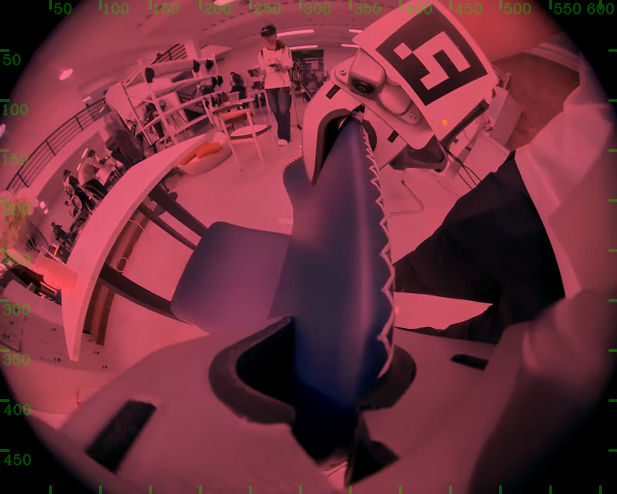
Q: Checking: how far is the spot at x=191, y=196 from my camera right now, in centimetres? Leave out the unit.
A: 145.4
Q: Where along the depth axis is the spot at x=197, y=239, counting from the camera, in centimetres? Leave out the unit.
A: 108.4
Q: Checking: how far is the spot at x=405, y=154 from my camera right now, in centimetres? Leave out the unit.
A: 68.1
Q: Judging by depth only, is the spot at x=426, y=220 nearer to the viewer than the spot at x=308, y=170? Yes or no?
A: no
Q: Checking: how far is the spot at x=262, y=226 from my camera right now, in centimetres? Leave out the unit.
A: 111.3
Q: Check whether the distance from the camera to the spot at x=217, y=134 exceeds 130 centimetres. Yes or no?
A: yes
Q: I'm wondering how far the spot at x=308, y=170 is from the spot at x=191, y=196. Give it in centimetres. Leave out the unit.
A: 199.3
